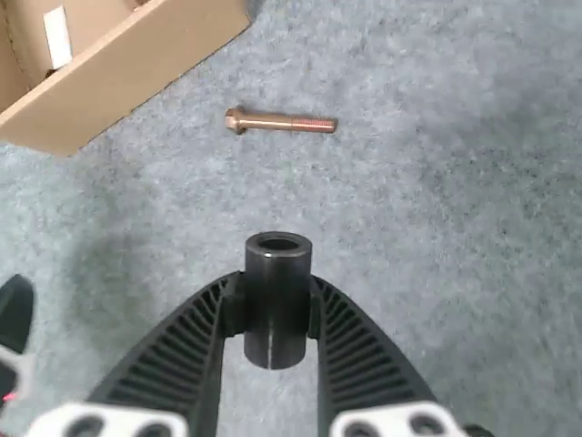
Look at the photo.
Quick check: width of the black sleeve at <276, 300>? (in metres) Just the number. 0.02
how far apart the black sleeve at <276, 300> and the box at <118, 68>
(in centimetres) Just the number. 23
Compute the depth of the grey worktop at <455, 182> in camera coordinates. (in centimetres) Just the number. 26
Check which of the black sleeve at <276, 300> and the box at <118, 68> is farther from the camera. box
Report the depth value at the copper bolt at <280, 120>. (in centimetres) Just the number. 28
